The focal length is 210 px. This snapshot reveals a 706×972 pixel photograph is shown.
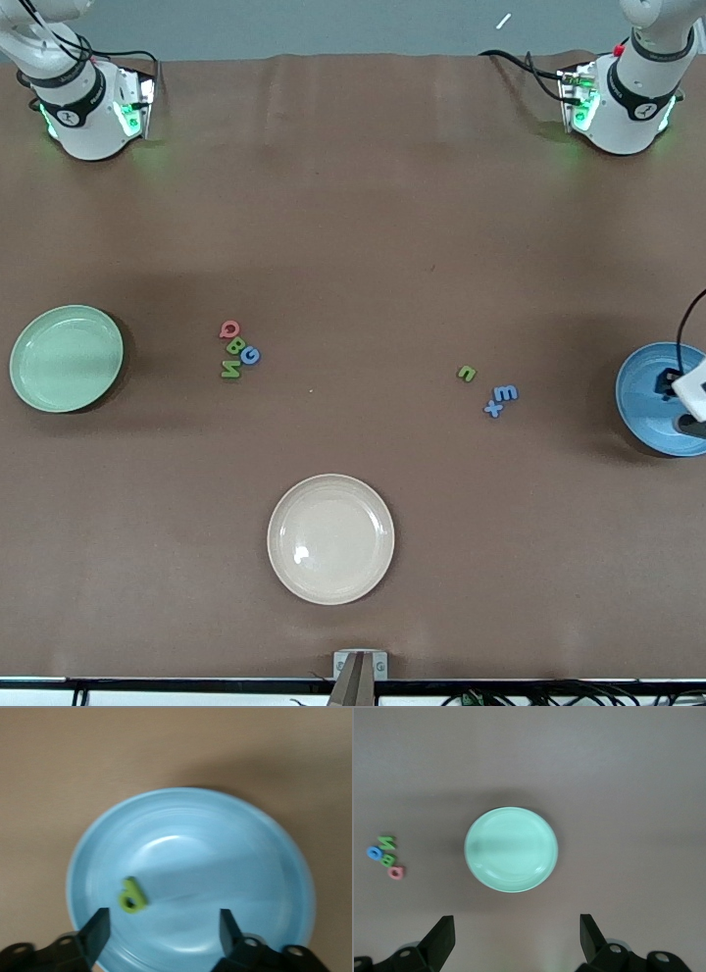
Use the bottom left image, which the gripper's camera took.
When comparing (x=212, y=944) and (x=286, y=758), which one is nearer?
(x=286, y=758)

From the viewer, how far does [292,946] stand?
102 millimetres

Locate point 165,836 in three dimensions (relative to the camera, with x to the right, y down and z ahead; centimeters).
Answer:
(-1.0, -0.5, 18.3)

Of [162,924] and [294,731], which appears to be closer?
[294,731]

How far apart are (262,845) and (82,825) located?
0.520 feet

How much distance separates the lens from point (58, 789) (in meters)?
0.19

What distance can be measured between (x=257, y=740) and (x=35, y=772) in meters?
0.19

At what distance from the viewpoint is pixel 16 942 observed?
240 mm

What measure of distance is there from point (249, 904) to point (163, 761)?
143mm

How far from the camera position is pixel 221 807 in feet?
0.53

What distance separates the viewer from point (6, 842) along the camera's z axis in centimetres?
21.0

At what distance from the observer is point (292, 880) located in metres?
0.16

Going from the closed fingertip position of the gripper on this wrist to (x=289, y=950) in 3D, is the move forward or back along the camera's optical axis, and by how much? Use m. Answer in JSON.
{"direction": "back", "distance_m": 0.065}

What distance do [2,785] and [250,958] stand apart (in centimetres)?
24.4

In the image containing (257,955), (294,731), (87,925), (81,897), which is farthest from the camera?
(81,897)

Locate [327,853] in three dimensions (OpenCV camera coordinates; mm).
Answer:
(123, 9, 174)

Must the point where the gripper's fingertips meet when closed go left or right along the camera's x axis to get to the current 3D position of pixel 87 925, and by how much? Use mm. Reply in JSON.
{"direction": "left", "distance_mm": 43}

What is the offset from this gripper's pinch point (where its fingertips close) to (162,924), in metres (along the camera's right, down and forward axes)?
(-0.005, 0.016, 0.039)

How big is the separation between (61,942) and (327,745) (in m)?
0.21

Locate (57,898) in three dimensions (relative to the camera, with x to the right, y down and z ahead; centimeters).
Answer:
(-12.4, 5.8, 21.9)

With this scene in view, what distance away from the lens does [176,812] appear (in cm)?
17.4

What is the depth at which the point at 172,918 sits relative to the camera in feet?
0.66

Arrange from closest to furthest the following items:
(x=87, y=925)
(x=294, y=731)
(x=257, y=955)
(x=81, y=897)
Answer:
(x=257, y=955)
(x=87, y=925)
(x=294, y=731)
(x=81, y=897)

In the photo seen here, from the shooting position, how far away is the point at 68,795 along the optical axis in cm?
19.0

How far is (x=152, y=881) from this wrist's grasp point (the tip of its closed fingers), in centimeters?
4.2

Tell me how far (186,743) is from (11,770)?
0.16 m

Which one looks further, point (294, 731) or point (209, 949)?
point (209, 949)
